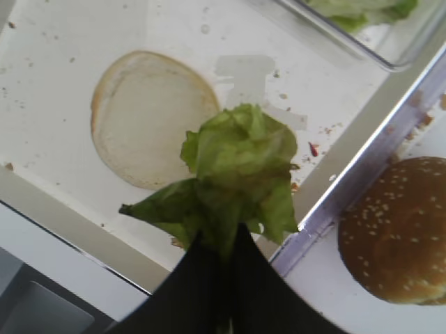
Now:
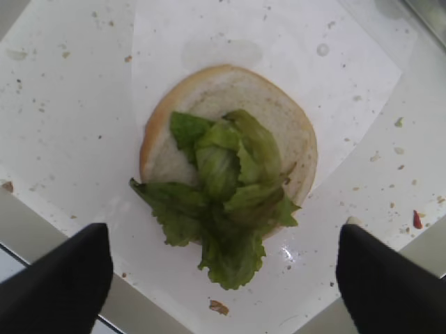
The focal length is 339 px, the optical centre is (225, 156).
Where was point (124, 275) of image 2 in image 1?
[102, 225]
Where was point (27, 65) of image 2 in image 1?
[8, 77]
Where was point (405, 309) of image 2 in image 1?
on the gripper
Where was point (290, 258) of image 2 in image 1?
hidden
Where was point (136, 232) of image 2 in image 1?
[103, 189]
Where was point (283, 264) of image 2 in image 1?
hidden
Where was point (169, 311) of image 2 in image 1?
[140, 250]
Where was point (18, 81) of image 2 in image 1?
[4, 89]
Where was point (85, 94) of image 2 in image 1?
[48, 91]
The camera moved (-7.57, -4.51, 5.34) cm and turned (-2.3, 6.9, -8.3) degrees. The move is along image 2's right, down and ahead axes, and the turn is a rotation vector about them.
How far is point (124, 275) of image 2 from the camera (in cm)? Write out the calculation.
In image 1: (102, 225)
Lens distortion: small
Corrected for the turn = (102, 225) rotated by (2.3, -6.9, 8.3) degrees = (46, 192)
Shift in y = 192 - 275 = -83 px
Pixels from centre = 192 - 156 = 36 px
Depth = (focal length * move down - pixels from centre * move ahead) / shift = (339 * (-4.51) - 36 * 5.34) / (-83) = (-1528.89 - 192.24) / (-83) = -1721.13 / (-83) = 20.7 cm
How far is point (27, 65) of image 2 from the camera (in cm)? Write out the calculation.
In image 1: (8, 77)
Lens distortion: small
Corrected for the turn = (8, 77) rotated by (2.3, -6.9, 8.3) degrees = (-41, 18)
Shift in x = -41 - 27 = -68 px
Pixels from centre = -41 - 225 = -266 px
Depth = (focal length * move right - pixels from centre * move ahead) / shift = (339 * (-7.57) - (-266) * 5.34) / (-68) = (-2566.23 - (-1420.44)) / (-68) = -1145.79 / (-68) = 16.8 cm
